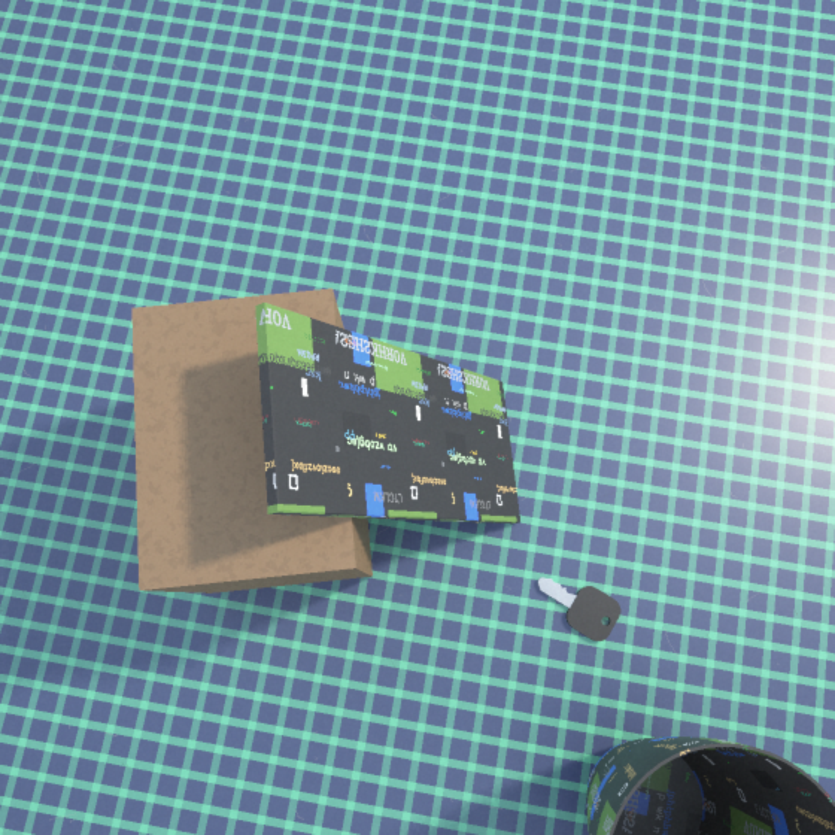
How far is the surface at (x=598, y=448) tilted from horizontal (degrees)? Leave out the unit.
0
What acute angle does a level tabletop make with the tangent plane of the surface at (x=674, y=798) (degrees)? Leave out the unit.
0
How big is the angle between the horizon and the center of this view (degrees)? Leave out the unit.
77
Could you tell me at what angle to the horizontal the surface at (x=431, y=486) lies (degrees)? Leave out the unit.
56
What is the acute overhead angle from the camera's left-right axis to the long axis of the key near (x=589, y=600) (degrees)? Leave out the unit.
32
